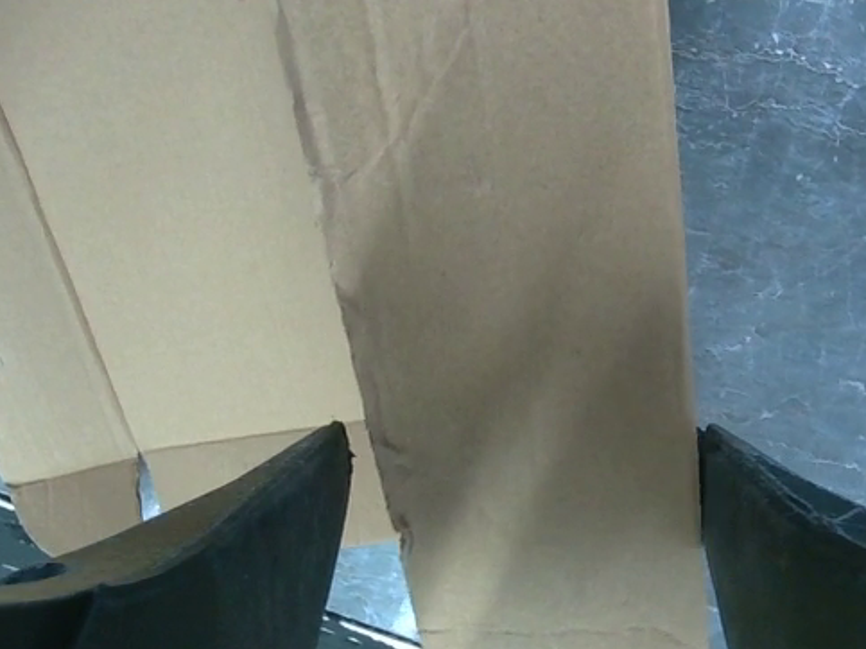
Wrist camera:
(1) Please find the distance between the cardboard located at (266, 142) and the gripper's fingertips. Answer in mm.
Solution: 198 millimeters
